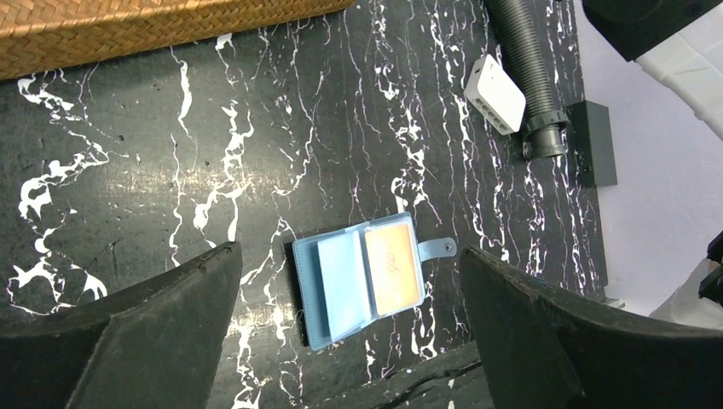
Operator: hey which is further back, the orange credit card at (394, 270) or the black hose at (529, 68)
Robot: black hose
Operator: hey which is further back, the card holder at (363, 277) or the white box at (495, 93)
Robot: white box
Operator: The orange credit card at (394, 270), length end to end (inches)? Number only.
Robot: 3.5
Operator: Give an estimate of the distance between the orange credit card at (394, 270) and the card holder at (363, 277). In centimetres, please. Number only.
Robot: 3.7
